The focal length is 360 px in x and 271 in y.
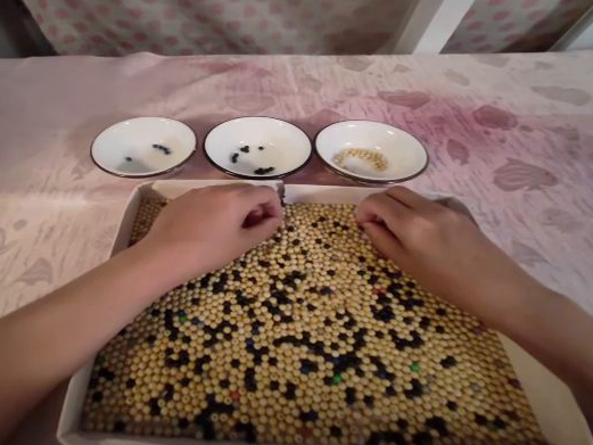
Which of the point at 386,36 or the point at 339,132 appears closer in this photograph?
the point at 339,132

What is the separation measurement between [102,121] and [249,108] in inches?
7.81

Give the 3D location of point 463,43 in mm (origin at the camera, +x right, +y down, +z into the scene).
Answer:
(326, -462, 699)

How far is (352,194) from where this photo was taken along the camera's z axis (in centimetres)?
35.9

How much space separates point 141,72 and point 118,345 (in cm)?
46.9

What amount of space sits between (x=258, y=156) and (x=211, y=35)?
42.9 centimetres

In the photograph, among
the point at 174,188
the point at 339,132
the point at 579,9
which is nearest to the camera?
the point at 174,188

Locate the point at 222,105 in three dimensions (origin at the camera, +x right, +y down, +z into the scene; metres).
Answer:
(-0.095, -0.208, 0.442)

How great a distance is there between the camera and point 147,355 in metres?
0.276

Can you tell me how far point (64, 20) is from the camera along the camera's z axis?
1.665 feet

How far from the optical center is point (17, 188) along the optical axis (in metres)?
0.323

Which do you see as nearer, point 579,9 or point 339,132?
point 339,132

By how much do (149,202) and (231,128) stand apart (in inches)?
6.05

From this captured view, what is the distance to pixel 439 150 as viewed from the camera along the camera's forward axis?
44.9cm

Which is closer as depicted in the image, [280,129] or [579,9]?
[280,129]

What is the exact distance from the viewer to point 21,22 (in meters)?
0.468

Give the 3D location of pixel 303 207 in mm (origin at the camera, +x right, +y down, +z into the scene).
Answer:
(6, -21, 363)

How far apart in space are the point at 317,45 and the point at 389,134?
0.460 metres

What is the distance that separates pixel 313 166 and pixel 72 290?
10.67 inches

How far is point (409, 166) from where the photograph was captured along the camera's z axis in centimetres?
39.9

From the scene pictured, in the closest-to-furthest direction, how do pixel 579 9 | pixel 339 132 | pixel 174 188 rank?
1. pixel 174 188
2. pixel 339 132
3. pixel 579 9

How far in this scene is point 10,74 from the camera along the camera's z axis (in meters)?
0.419

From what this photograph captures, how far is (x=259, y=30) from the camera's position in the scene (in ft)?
1.873
